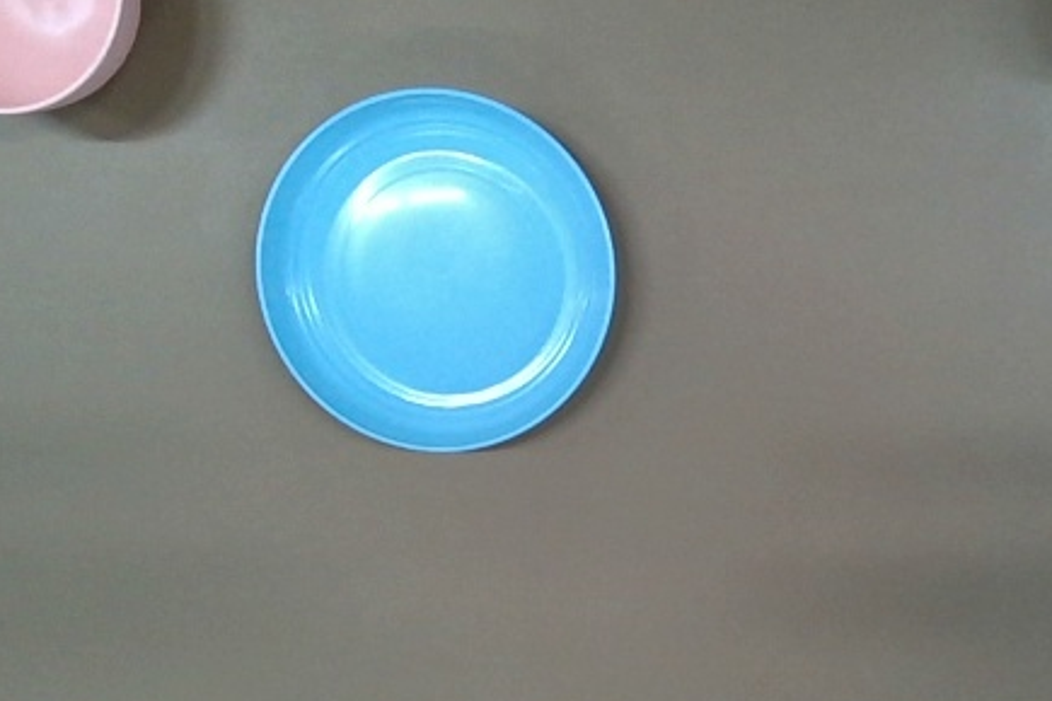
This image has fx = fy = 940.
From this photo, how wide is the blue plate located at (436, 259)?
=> About 19.9 cm.
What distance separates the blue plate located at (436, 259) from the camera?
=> Depth: 53.6 cm.
